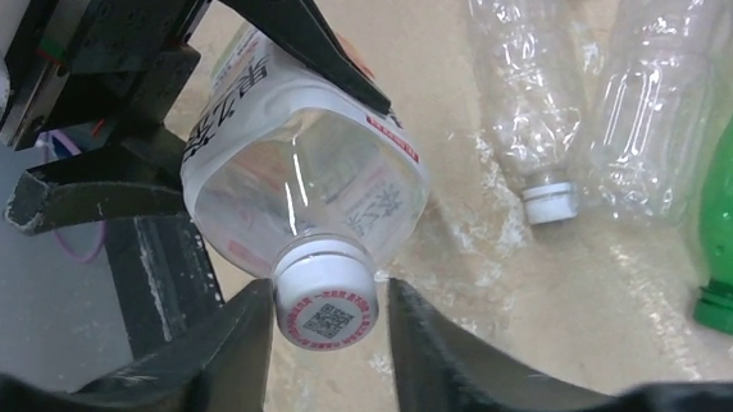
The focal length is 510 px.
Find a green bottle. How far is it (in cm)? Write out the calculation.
Location: (714, 306)
Edges: (713, 159), (713, 326)
Apparent span = 326 - 159 = 167 px
Physical span ≈ 9.1 cm
Depth = focal length * physical span / apparent span = 510 * 9.1 / 167 = 27.8 cm
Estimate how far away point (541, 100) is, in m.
0.31
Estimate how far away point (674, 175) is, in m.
0.27
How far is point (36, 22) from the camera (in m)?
0.13
